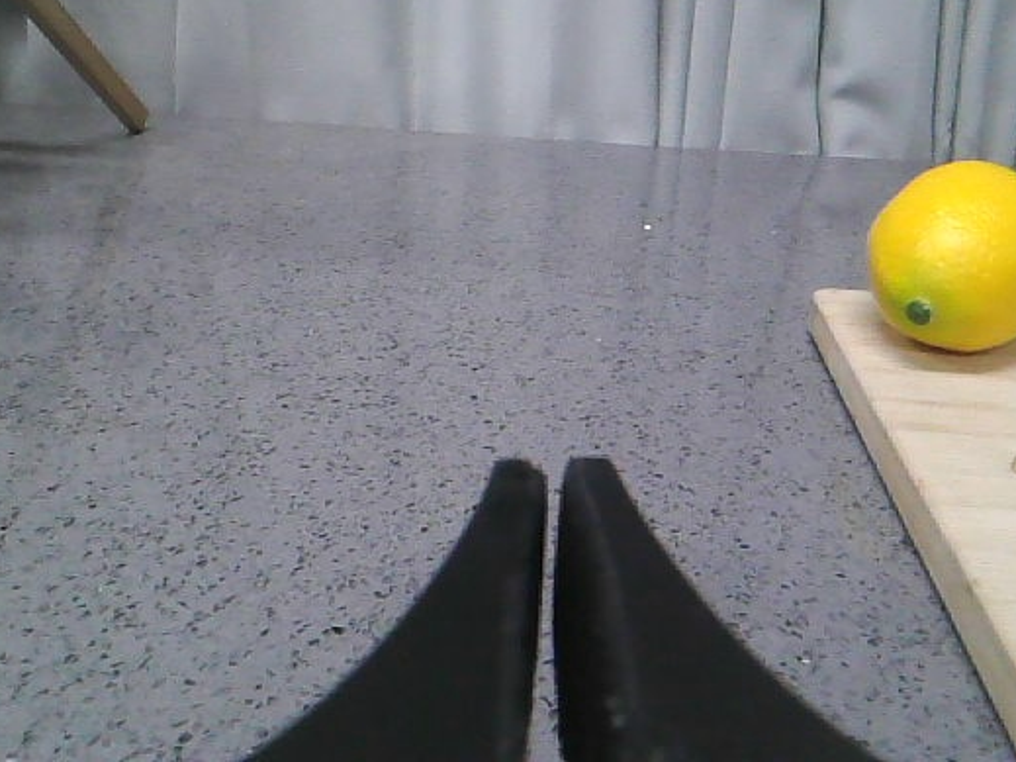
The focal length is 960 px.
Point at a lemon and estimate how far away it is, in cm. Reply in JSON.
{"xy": [969, 243], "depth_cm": 33.6}
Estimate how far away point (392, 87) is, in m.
0.74
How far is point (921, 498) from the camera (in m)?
0.28
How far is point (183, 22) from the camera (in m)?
0.72
